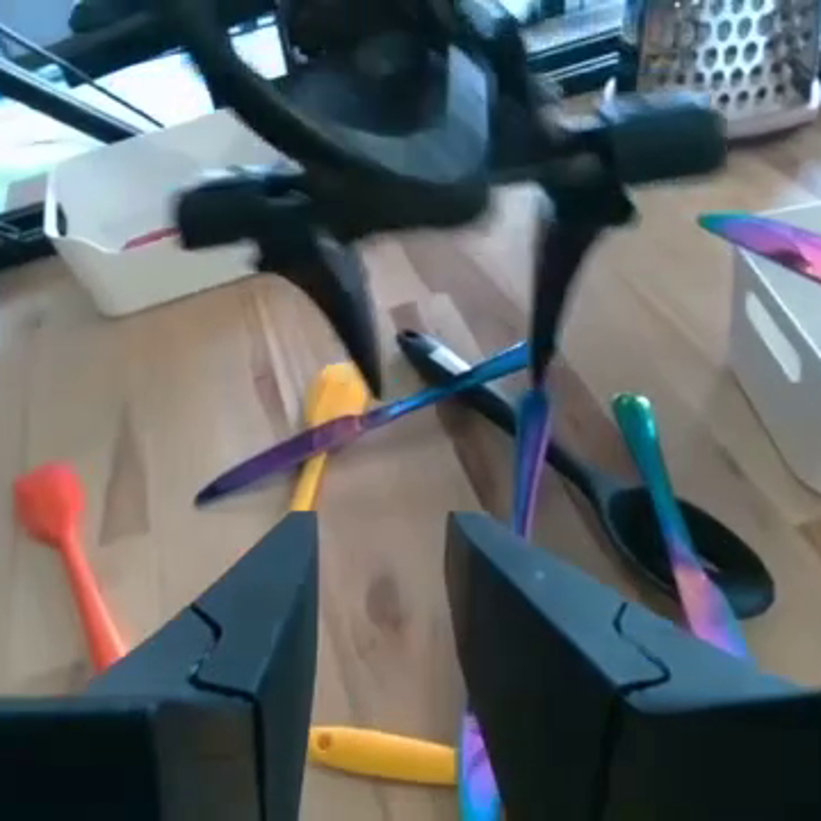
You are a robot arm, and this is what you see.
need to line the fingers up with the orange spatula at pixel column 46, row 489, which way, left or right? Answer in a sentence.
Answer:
To line up with the orange spatula at pixel column 46, row 489, the gripper must shift left.
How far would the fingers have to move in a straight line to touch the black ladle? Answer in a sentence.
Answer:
Measured from the fingertips, the black ladle is 281 millimetres away.
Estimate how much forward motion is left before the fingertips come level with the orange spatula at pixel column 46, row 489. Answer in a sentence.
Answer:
The approach-axis offset between the TCP and the orange spatula at pixel column 46, row 489 is 316 millimetres.
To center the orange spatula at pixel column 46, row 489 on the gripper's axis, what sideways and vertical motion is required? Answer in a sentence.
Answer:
To center the orange spatula at pixel column 46, row 489 on the tool axis, the gripper moves 183 millimetres to the left and 152 millimetres down.
